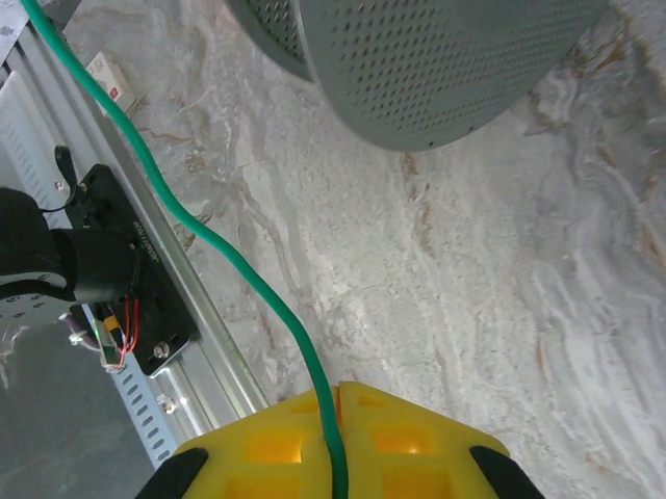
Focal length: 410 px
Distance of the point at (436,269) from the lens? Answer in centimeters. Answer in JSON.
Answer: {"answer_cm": 25.6}
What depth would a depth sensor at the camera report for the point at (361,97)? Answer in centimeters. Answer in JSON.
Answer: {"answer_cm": 14.3}
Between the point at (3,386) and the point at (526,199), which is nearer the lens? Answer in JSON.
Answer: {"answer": "point at (526,199)"}
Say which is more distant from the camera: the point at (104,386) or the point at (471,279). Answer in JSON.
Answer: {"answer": "point at (104,386)"}
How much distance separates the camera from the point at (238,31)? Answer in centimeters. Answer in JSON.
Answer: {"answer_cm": 32.3}
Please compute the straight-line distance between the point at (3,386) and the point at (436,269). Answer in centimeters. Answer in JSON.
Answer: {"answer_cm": 51.5}
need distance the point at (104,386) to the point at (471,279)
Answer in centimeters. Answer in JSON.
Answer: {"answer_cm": 36.1}
